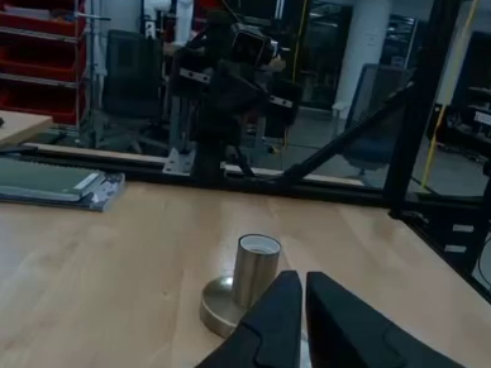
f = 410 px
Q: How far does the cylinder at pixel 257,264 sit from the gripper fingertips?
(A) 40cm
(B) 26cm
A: B
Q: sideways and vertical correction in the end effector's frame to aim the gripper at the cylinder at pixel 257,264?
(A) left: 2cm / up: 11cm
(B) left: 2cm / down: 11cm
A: B
